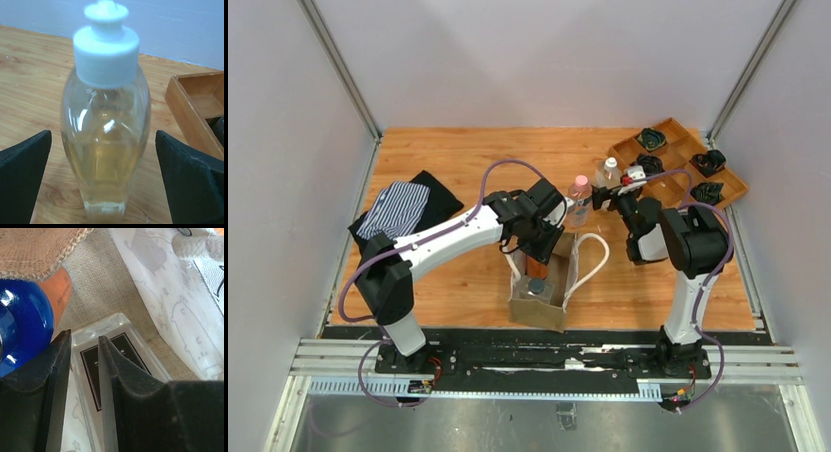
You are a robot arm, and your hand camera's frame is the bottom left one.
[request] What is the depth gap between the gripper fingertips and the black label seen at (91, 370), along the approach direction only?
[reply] Approximately 1.4 cm.
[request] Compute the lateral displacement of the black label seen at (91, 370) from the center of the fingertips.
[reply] 0.7 cm to the right.
